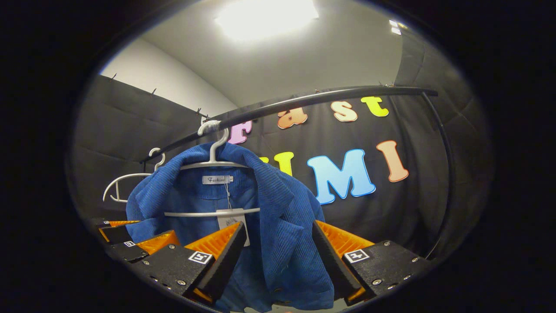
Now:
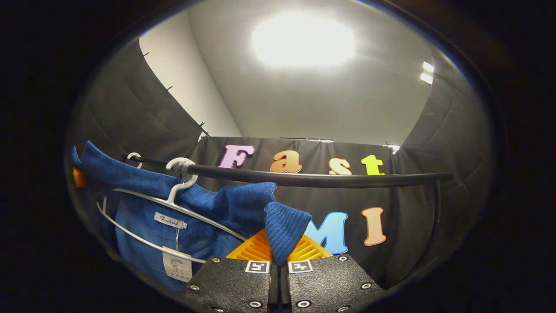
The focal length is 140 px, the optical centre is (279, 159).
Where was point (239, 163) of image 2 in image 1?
[247, 130]
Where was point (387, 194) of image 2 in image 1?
[395, 128]
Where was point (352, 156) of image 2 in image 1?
[351, 98]
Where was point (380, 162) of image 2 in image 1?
[379, 99]
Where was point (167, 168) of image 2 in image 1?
[199, 133]
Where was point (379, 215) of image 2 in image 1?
[394, 148]
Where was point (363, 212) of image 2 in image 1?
[378, 146]
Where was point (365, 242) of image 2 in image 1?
[390, 178]
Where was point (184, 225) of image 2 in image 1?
[230, 178]
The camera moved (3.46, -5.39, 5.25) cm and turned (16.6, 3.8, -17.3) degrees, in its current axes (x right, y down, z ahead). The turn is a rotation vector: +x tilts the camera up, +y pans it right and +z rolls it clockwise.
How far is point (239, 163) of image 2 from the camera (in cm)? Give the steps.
In image 1: (247, 130)
Lens distortion: small
Without the rotation = (247, 130) rotated by (-16.6, -3.8, 17.3) degrees = (242, 161)
Disparity in x = 242 − 239 = 3 px, too small to triangulate
Depth ≈ 99.5 cm
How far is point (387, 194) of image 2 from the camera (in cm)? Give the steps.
In image 1: (395, 128)
Lens distortion: too large to triangulate
Depth ≈ 71.8 cm
